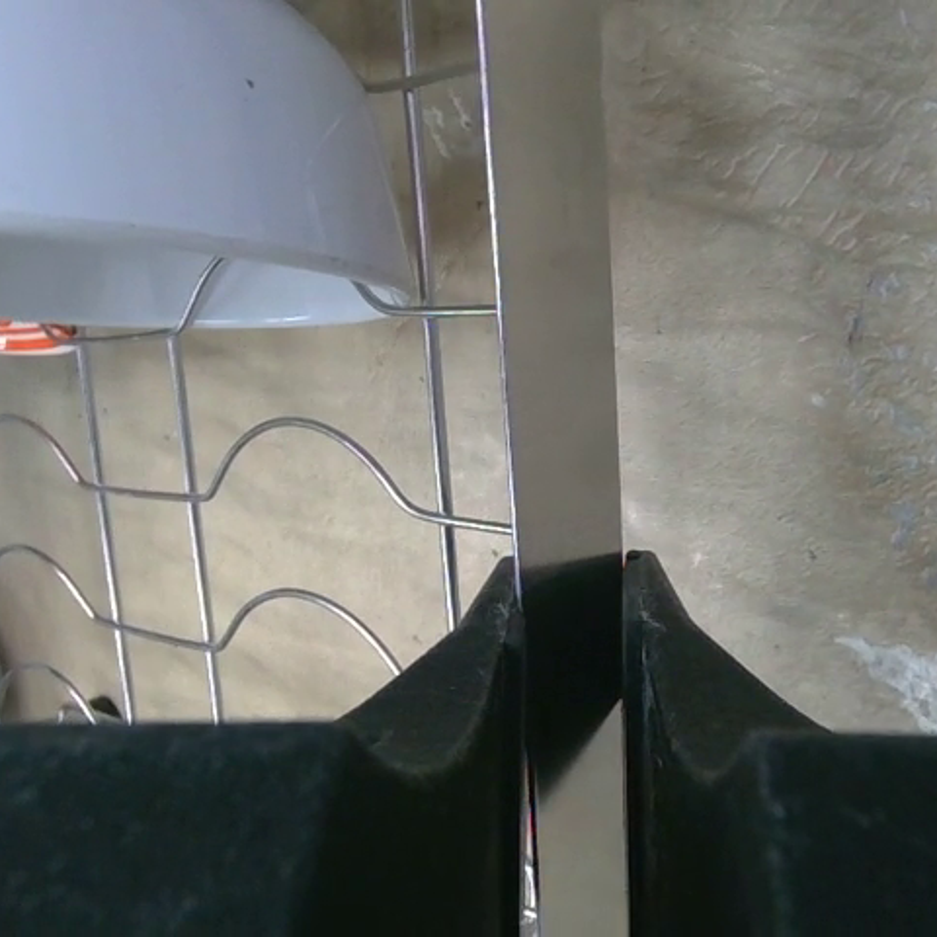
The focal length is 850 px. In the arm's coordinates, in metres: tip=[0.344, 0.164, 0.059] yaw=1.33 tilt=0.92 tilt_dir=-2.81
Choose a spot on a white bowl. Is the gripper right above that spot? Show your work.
White bowl: at (12, 155)
Where the gripper would land: (692, 525)
Error right in the picture ≈ -0.036 m
Error up in the picture ≈ 0.062 m
Picture right, in the arm's axes = (cos(yaw), sin(yaw)) = (cos(1.33), sin(1.33)) = (0.238, 0.971)
Picture up, in the arm's axes = (-sin(yaw), cos(yaw)) = (-0.971, 0.238)
Move = error right × picture right + error up × picture up = -0.036 × (0.238, 0.971) + 0.062 × (-0.971, 0.238) = (-0.069, -0.020) m
New position = tip + move = (0.344, 0.164) + (-0.069, -0.020) = (0.275, 0.144) m
Length of the move = √((-0.069)² + (-0.020)²) = 0.072 m
Lined up (within 0.02 m)? 0.072 ≥ 0.02, so no
